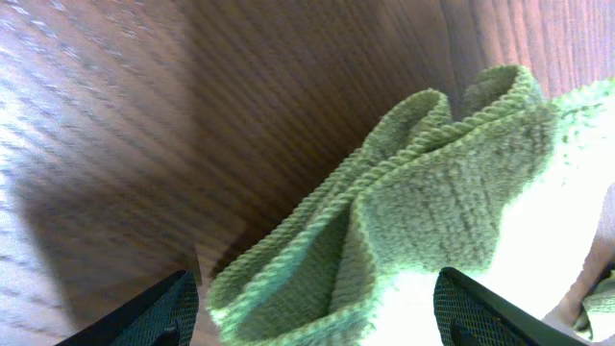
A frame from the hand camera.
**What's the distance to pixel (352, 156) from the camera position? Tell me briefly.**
Pixel (352, 156) sits 4.5 inches from the camera.

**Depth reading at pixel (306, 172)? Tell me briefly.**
Looking through the camera, pixel (306, 172) is about 4.3 inches away.

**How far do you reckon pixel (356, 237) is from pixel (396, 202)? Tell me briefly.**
Measured point to point, pixel (356, 237) and pixel (396, 202) are 0.6 inches apart.

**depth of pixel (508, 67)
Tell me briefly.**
In camera coordinates, pixel (508, 67) has a depth of 3.5 inches.

